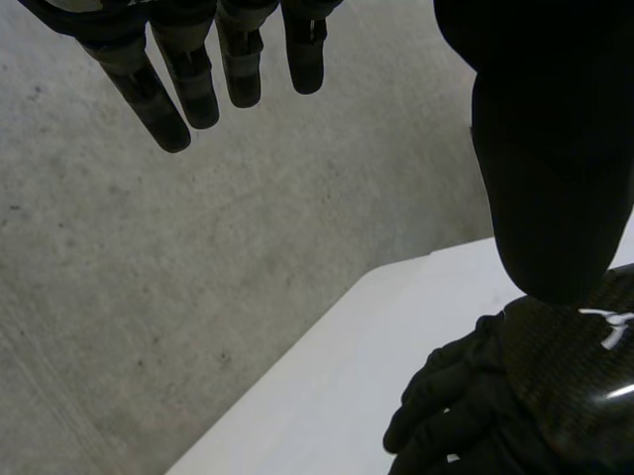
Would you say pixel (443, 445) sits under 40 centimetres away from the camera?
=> yes
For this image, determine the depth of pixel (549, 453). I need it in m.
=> 0.160 metres
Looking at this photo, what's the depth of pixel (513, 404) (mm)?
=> 184 millimetres
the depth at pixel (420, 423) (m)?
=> 0.229 metres
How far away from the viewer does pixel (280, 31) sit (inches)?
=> 35.4 inches
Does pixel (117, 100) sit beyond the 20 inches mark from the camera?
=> yes
